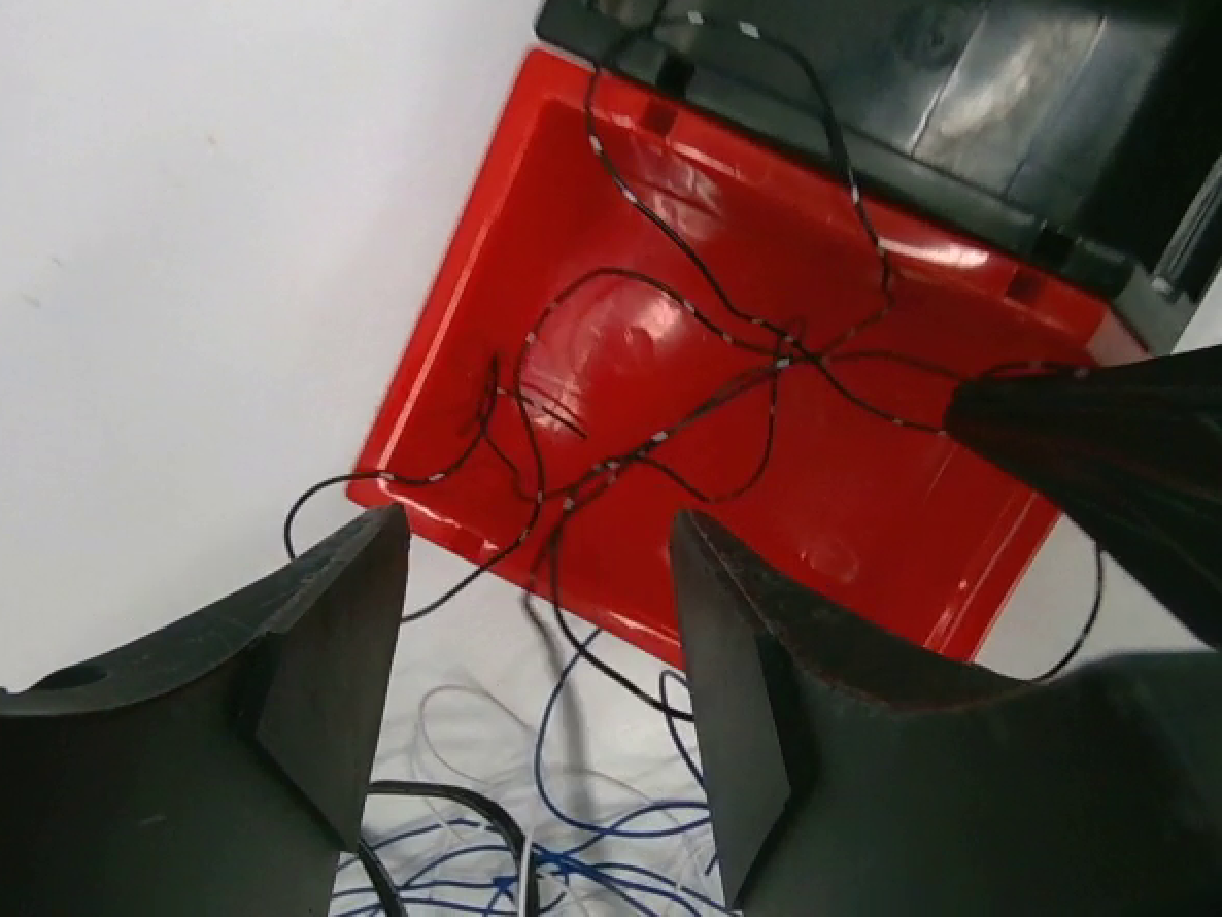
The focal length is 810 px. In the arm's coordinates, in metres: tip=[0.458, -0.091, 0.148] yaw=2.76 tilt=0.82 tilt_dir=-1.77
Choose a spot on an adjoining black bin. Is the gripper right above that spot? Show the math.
Adjoining black bin: at (1023, 77)
Spot straight below the gripper: (620, 451)
Error right in the picture ≈ 0.117 m
Error up in the picture ≈ 0.109 m
Picture right, in the arm's axes = (cos(yaw), sin(yaw)) = (cos(2.76), sin(2.76)) = (-0.928, 0.372)
Picture up, in the arm's axes = (-sin(yaw), cos(yaw)) = (-0.372, -0.928)
Move = error right × picture right + error up × picture up = 0.117 × (-0.928, 0.372) + 0.109 × (-0.372, -0.928) = (-0.149, -0.058) m
Goal = tip + move = (0.458, -0.091) + (-0.149, -0.058) = (0.309, -0.149) m
Distance to move = √((-0.149)² + (-0.058)²) = 0.160 m
Lined up (within 0.02 m)? 0.160 ≥ 0.02, so no
